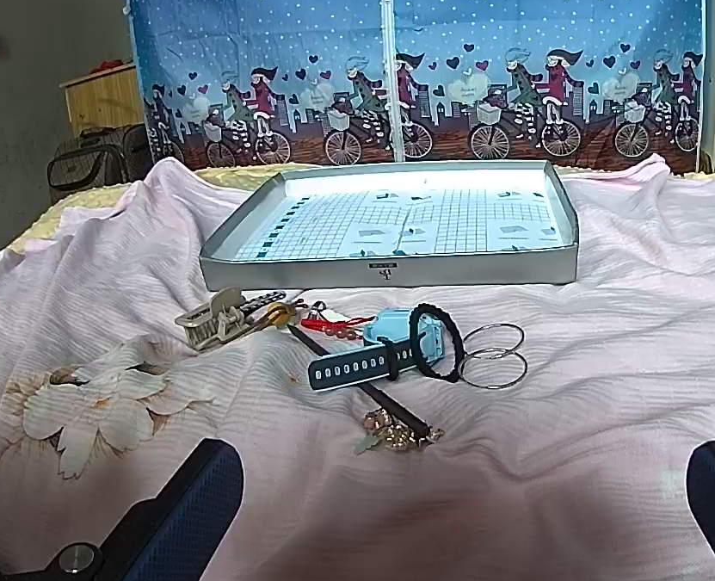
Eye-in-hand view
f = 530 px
**does the camera sit more than 0.3 m from the hair clip at 212,325**
yes

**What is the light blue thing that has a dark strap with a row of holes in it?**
It is a wristwatch.

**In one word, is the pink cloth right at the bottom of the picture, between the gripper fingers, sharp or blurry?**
Blurry

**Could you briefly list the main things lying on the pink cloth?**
Shallow box, claw clip, watch, hairpin, bangles, black band, red cord

**Can you tell me whether the grey tray at 389,273 or the blue watch at 389,353 is closer to the camera?**
the blue watch

**Say the depth of the surface at 676,392. (Unit: m)**
0.265 m

